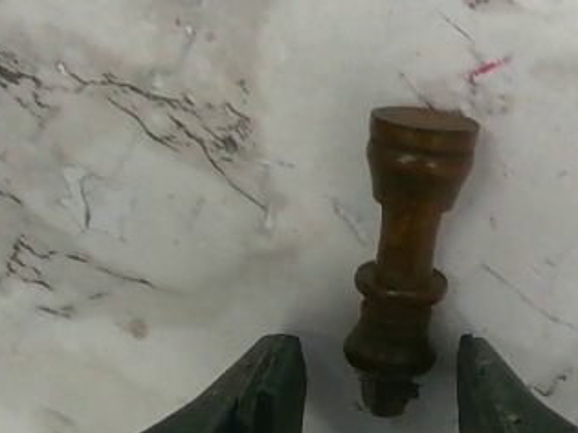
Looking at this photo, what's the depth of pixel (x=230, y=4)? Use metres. 0.138 metres
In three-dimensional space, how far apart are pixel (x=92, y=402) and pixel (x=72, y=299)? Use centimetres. 2.3 centimetres
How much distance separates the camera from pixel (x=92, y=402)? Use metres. 0.168 metres
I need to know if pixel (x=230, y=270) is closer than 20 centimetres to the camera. Yes
